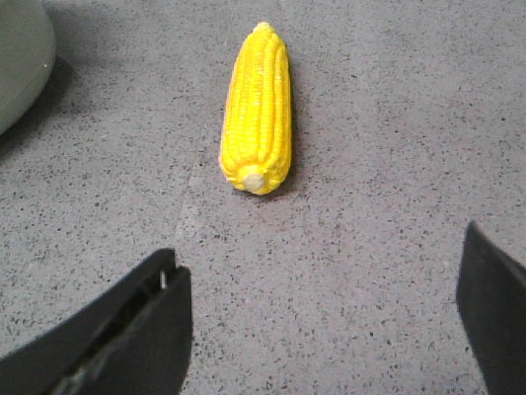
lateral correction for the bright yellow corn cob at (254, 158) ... Left.
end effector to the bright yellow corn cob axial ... 0.19 metres.
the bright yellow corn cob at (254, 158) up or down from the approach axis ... Down.
